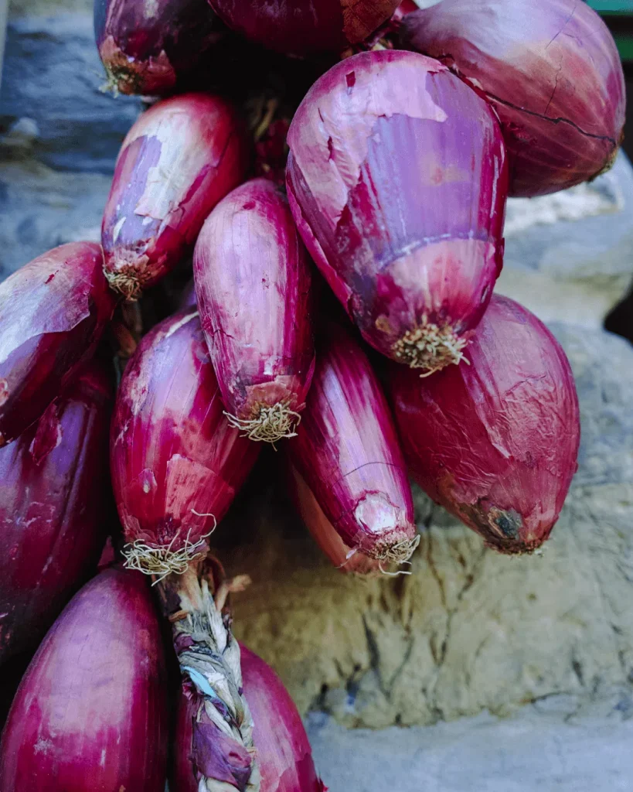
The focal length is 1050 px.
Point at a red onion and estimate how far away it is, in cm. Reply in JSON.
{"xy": [401, 200], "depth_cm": 30.2}
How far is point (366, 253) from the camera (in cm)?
30.4
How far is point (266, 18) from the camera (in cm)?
34.6
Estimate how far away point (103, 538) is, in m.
0.375
